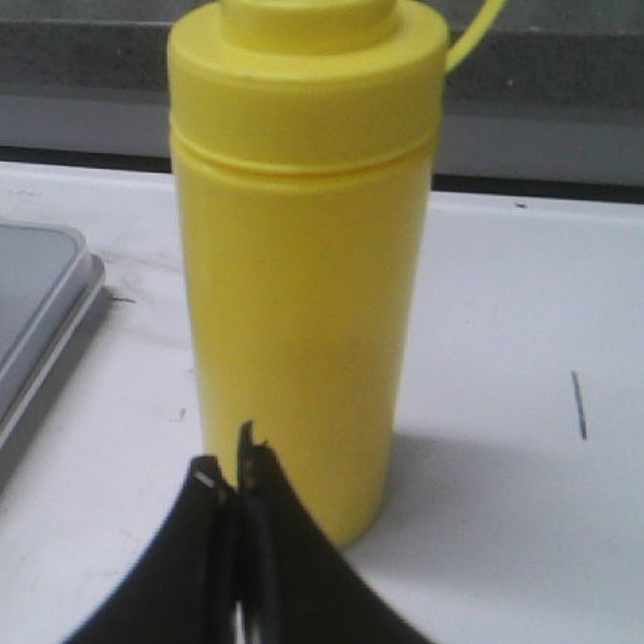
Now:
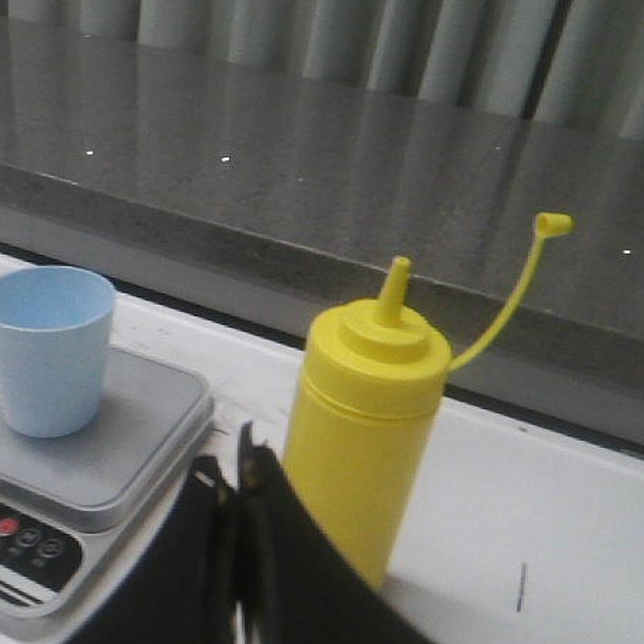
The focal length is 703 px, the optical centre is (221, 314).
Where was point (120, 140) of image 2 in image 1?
out of view
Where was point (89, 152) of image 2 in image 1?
out of view
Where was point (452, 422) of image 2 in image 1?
[427, 217]
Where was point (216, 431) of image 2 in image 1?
[116, 301]
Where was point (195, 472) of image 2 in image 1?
on the gripper
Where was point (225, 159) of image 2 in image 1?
out of view
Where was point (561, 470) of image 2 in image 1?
[579, 241]
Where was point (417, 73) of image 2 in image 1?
out of view
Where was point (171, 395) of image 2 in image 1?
[29, 264]
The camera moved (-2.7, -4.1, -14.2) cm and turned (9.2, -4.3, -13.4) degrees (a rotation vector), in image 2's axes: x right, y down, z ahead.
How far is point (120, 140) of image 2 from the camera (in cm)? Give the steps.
Match in image 1: out of view, so can't triangulate
Estimated depth ≈ 74.5 cm
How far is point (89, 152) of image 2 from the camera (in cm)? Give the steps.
Match in image 1: out of view, so can't triangulate
Estimated depth ≈ 70.3 cm
